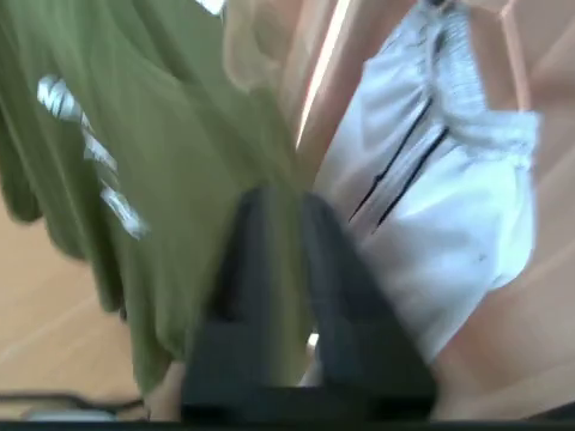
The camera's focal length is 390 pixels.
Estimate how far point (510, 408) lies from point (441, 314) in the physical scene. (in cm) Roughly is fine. 72
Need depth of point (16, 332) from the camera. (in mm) 993
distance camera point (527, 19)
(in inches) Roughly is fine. 18
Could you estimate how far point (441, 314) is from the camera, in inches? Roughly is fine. 14
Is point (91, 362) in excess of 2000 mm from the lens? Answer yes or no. No
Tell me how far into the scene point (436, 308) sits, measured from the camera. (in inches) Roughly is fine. 14
